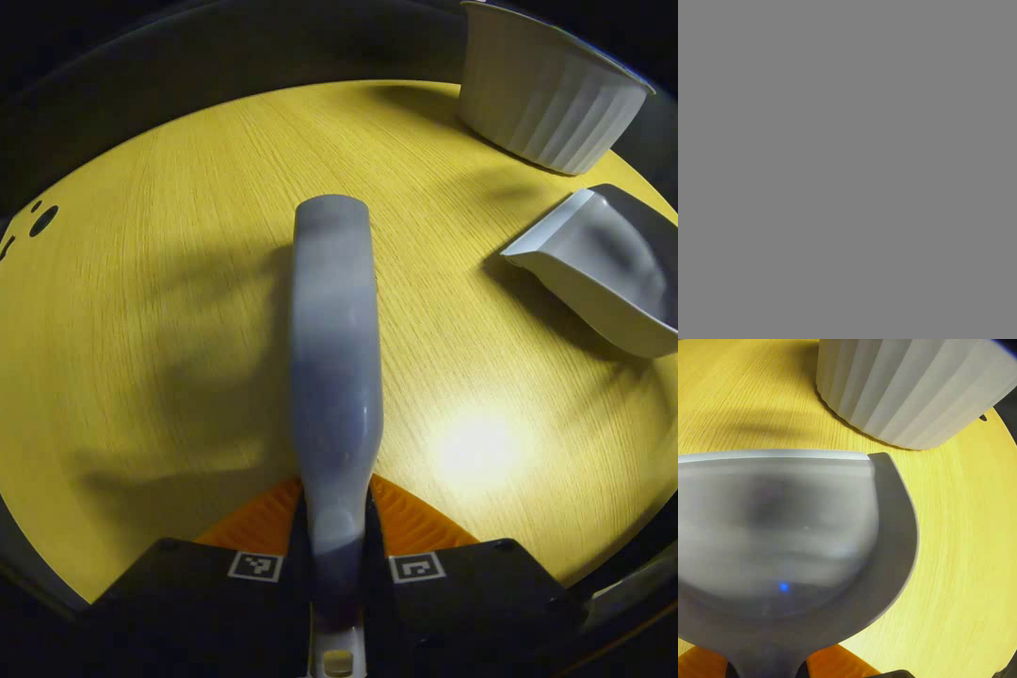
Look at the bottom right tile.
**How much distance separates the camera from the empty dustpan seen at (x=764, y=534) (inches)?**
It's about 5.9 inches away.

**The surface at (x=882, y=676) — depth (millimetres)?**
Around 69 millimetres.

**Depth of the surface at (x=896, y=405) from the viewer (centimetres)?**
Its depth is about 18.0 centimetres.

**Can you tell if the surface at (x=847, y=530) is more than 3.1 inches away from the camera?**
yes

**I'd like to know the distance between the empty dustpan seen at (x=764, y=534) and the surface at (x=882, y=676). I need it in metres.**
Estimated: 0.128 metres.

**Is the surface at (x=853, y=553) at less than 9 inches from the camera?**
yes

